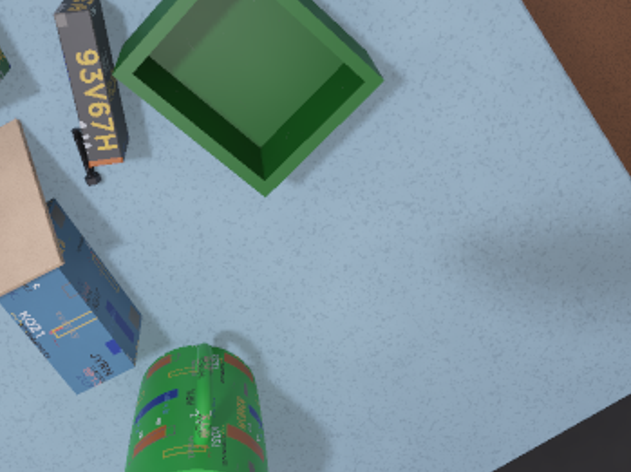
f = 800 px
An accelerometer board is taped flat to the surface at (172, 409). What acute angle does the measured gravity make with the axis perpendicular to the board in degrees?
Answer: 88
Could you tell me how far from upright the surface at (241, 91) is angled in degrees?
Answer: 90
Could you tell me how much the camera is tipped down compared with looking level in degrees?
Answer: 59
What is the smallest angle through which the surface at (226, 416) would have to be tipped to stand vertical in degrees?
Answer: 1
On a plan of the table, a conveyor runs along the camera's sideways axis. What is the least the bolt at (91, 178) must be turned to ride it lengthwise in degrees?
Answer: 79
